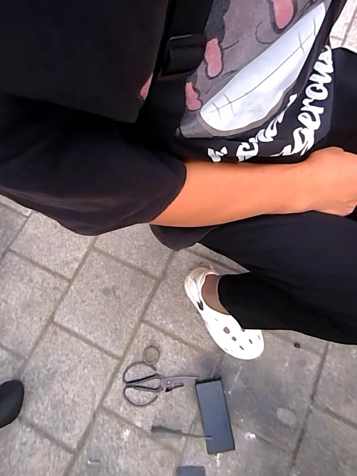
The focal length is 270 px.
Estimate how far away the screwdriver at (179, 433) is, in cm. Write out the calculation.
Opposite edges: (150, 431), (210, 435)
True span across the view ≈ 15.7 cm
Span in pixels = √((210 - 150)² + (435 - 431)²) = 60 px
Depth = focal length · true span / span in pixels = 270 · 15.7 / 60 = 70.7 cm
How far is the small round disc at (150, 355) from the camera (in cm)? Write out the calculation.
Opposite edges: (151, 345), (151, 365)
True span across the view ≈ 5.9 cm
Span in pixels = 365 - 345 = 20 px
Depth = focal length · true span / span in pixels = 270 · 5.9 / 20 = 79.7 cm
